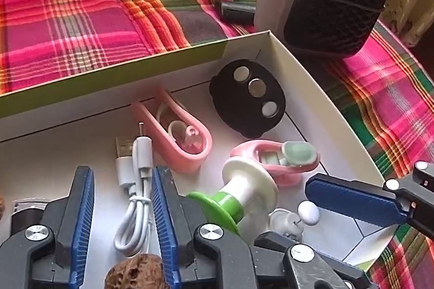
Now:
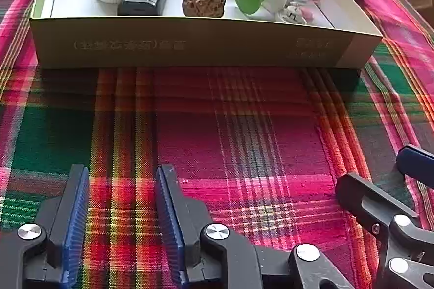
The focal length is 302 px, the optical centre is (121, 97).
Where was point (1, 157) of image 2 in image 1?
out of view
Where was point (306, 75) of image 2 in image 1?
out of view
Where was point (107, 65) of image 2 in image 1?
out of view
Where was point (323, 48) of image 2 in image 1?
out of view
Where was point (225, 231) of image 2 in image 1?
on the gripper
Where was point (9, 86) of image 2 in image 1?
out of view
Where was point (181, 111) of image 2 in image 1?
out of view
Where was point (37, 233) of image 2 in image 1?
on the gripper
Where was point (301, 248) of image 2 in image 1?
on the gripper
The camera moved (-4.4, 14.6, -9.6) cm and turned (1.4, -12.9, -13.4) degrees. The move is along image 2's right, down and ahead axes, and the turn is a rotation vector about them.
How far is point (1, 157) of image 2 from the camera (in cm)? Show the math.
In image 1: out of view, so can't triangulate
Depth by eye ≈ 13.4 cm
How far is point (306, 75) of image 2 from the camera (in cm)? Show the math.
In image 1: out of view, so can't triangulate
Depth by eye ≈ 17.5 cm
